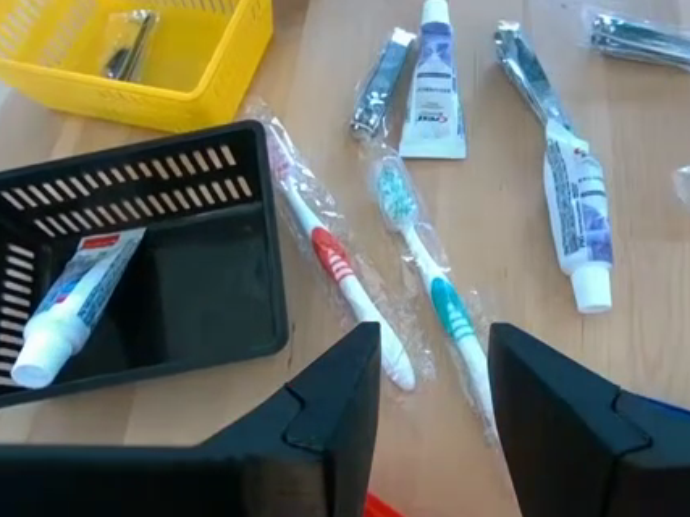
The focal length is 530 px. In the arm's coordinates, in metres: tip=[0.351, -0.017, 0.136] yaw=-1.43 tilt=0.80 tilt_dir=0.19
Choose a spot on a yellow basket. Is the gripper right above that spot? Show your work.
Yellow basket: pixel (29, 36)
Going straight down, the gripper lands at: (427, 431)
Error right in the picture ≈ -0.228 m
Error up in the picture ≈ 0.221 m
Picture right, in the arm's axes = (cos(yaw), sin(yaw)) = (cos(-1.43), sin(-1.43)) = (0.140, -0.990)
Picture up, in the arm's axes = (-sin(yaw), cos(yaw)) = (0.990, 0.140)
Move = error right * picture right + error up * picture up = -0.228 * (0.140, -0.990) + 0.221 * (0.990, 0.140) = (0.187, 0.257) m
New position = tip + move = (0.351, -0.017) + (0.187, 0.257) = (0.538, 0.240) m
Length of the move = sqrt(0.187^2 + 0.257^2) = 0.318 m
Lined up (within 0.02 m)? 0.318 >= 0.02, so no
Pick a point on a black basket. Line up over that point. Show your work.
Black basket: pixel (194, 315)
Going straight down, the gripper lands at: (427, 431)
Error right in the picture ≈ -0.117 m
Error up in the picture ≈ 0.058 m
Picture right, in the arm's axes = (cos(yaw), sin(yaw)) = (cos(-1.43), sin(-1.43)) = (0.140, -0.990)
Picture up, in the arm's axes = (-sin(yaw), cos(yaw)) = (0.990, 0.140)
Move = error right * picture right + error up * picture up = -0.117 * (0.140, -0.990) + 0.058 * (0.990, 0.140) = (0.041, 0.124) m
New position = tip + move = (0.351, -0.017) + (0.041, 0.124) = (0.392, 0.107) m
Length of the move = sqrt(0.041^2 + 0.124^2) = 0.131 m
Lined up before the move (within 0.02 m)? 0.131 >= 0.02, so no
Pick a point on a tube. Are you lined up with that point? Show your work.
Tube: pixel (58, 328)
Going straight down, the gripper lands at: (427, 431)
Error right in the picture ≈ -0.152 m
Error up in the picture ≈ 0.036 m
Picture right, in the arm's axes = (cos(yaw), sin(yaw)) = (cos(-1.43), sin(-1.43)) = (0.140, -0.990)
Picture up, in the arm's axes = (-sin(yaw), cos(yaw)) = (0.990, 0.140)
Move = error right * picture right + error up * picture up = -0.152 * (0.140, -0.990) + 0.036 * (0.990, 0.140) = (0.014, 0.156) m
New position = tip + move = (0.351, -0.017) + (0.014, 0.156) = (0.365, 0.139) m
Length of the move = sqrt(0.014^2 + 0.156^2) = 0.157 m
Lined up (within 0.02 m)? 0.157 >= 0.02, so no
